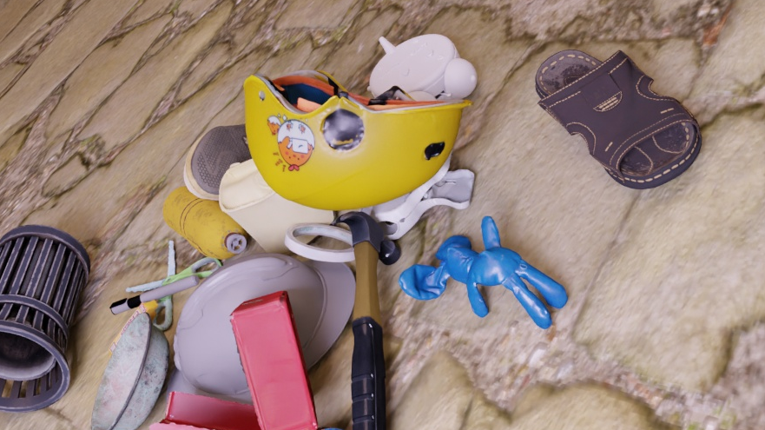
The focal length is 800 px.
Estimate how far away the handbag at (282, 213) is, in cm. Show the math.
Edges: (234, 164), (326, 223)
Physical size across the view: about 13.7 cm
Size in pixels = sqrt((326 - 234)^2 + (223 - 164)^2) = 109 px
Depth = focal length * physical size / size in pixels = 800 * 13.7 / 109 = 100.6 cm
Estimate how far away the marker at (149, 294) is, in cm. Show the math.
Edges: (110, 310), (199, 279)
Physical size across the view: about 12.8 cm
Size in pixels = sqrt((199 - 110)^2 + (310 - 279)^2) = 94 px
Depth = focal length * physical size / size in pixels = 800 * 12.8 / 94 = 108.9 cm
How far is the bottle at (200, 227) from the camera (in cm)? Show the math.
Edges: (169, 193), (240, 253)
Physical size across the view: about 12.7 cm
Size in pixels = sqrt((240 - 169)^2 + (253 - 193)^2) = 93 px
Depth = focal length * physical size / size in pixels = 800 * 12.7 / 93 = 109.2 cm
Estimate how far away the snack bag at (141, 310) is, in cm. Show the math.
Edges: (108, 349), (158, 304)
Physical size across the view: about 8.8 cm
Size in pixels = sqrt((158 - 108)^2 + (349 - 304)^2) = 67 px
Depth = focal length * physical size / size in pixels = 800 * 8.8 / 67 = 105.1 cm
